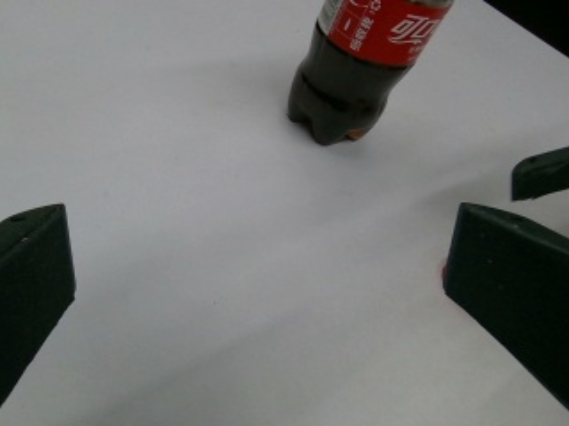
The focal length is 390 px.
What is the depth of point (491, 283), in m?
0.082
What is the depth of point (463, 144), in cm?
29.7
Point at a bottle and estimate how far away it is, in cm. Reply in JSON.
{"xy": [372, 32], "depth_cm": 19.5}
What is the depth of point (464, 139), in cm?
30.2
